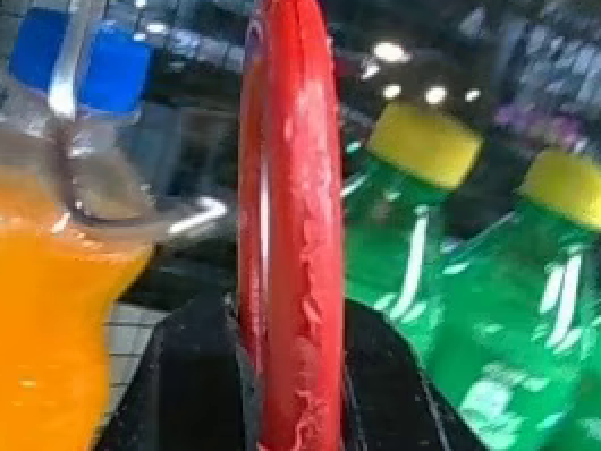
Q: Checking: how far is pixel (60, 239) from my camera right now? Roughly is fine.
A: 0.20 meters
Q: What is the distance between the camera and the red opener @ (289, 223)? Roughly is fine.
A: 0.06 meters
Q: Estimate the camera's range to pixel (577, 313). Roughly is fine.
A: 0.30 meters
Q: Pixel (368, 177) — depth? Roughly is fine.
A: 0.27 meters
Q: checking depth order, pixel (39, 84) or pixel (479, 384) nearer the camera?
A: Pixel (39, 84)
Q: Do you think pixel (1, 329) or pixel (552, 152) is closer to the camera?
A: Pixel (1, 329)
